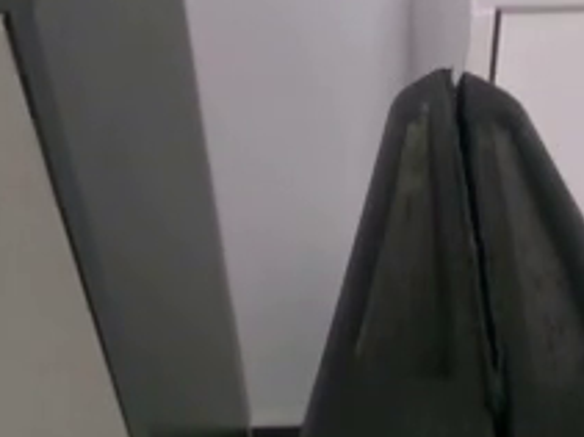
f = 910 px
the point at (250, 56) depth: 30.0 inches
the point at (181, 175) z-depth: 27.2 inches
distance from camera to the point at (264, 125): 32.1 inches
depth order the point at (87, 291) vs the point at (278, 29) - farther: the point at (278, 29)
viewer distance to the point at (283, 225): 35.5 inches
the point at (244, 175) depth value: 33.7 inches
